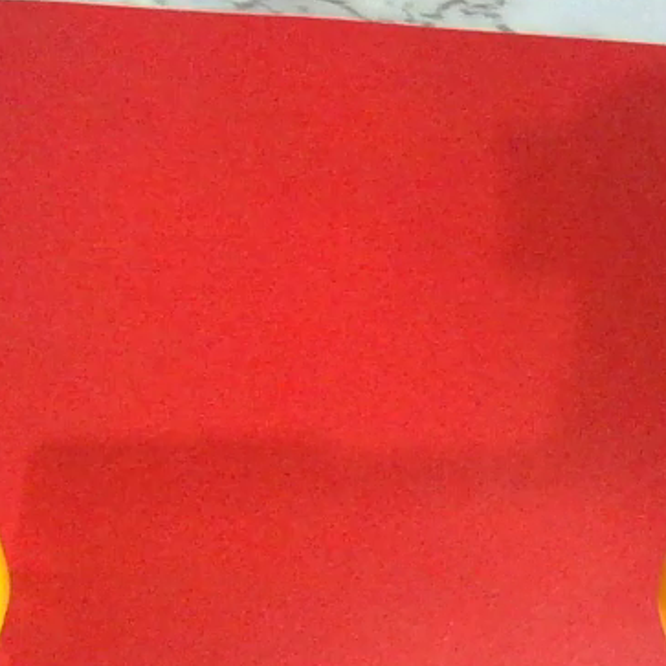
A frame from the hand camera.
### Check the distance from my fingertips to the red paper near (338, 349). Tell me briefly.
35 millimetres away.

